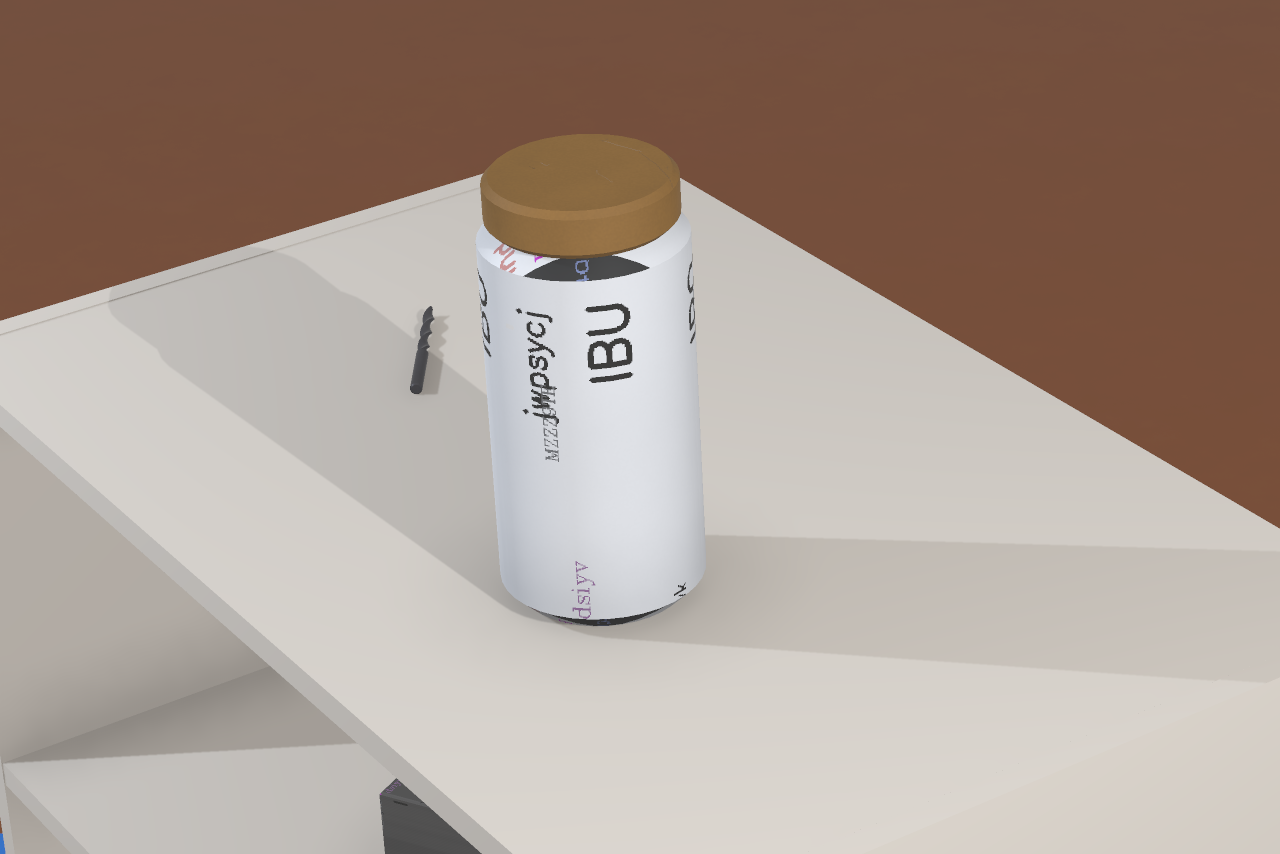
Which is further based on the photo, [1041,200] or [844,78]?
[844,78]

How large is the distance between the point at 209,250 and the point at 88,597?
2617 millimetres

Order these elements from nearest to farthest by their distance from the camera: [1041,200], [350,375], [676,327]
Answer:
[676,327]
[350,375]
[1041,200]

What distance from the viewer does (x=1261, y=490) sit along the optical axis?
345.3 cm

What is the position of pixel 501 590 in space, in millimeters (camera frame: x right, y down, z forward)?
(-42, 50, 1177)

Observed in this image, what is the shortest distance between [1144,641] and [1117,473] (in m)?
0.102

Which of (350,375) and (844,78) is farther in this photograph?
(844,78)

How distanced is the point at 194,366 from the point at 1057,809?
15.11 inches

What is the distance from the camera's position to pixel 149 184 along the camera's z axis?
4161 millimetres

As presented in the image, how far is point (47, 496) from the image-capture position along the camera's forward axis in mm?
1385

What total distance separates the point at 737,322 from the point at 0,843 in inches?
20.77

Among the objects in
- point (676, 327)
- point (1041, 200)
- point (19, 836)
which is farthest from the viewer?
point (1041, 200)

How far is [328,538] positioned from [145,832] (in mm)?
211

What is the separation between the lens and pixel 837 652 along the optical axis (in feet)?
3.726

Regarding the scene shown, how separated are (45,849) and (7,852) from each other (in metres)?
0.014

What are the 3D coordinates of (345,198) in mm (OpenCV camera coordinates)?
(-314, -243, 4104)

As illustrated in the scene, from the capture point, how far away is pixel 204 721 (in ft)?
4.715

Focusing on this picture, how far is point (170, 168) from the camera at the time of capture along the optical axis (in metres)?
4.196

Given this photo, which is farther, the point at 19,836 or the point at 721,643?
the point at 19,836

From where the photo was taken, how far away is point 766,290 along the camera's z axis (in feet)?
4.434

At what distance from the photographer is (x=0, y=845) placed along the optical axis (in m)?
1.691

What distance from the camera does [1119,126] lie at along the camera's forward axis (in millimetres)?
4174

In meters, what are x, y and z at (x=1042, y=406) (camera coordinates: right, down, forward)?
(0.132, -0.007, 1.266)
